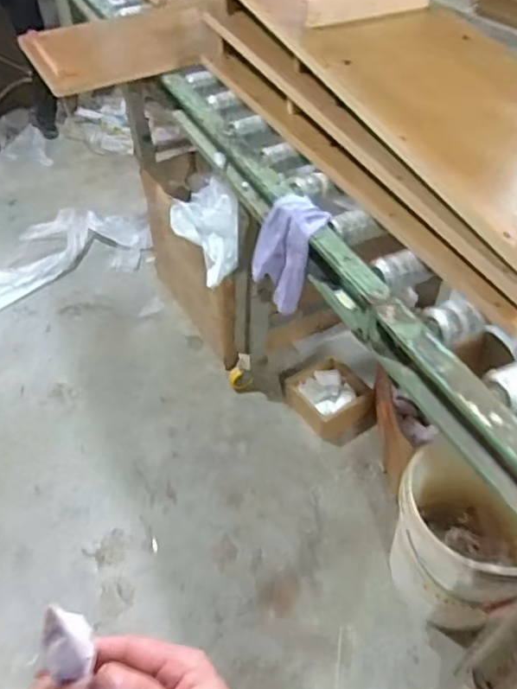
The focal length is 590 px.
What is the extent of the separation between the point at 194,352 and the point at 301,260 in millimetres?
851

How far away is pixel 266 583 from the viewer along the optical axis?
1.375m

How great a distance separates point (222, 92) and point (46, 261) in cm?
103.2

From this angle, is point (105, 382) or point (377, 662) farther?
point (105, 382)

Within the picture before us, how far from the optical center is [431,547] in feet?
3.540

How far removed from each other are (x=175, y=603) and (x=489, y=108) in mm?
1245

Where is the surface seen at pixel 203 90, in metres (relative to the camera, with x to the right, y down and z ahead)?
(-0.146, -0.675, 1.567)

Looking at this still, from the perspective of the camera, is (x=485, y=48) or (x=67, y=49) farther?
(x=67, y=49)

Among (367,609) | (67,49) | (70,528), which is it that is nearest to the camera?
(367,609)

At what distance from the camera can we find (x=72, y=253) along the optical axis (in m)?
2.205

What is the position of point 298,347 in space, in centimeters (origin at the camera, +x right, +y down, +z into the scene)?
(12.6, 0.9, 183.2)

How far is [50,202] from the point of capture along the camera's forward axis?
2636mm

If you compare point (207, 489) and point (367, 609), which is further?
point (207, 489)

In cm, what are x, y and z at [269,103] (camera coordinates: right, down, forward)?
(2.5, -56.2, 137.4)

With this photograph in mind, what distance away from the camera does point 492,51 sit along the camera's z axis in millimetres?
1214

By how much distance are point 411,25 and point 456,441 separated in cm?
88.6

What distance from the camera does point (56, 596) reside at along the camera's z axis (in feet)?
4.446

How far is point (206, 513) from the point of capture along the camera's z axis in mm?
1510

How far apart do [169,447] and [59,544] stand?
385mm

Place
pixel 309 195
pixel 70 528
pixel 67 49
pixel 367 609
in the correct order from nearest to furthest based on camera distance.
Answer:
pixel 309 195 < pixel 367 609 < pixel 70 528 < pixel 67 49

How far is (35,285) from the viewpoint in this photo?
2.111m

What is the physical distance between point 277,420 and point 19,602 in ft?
2.590

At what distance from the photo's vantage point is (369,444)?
5.383 ft
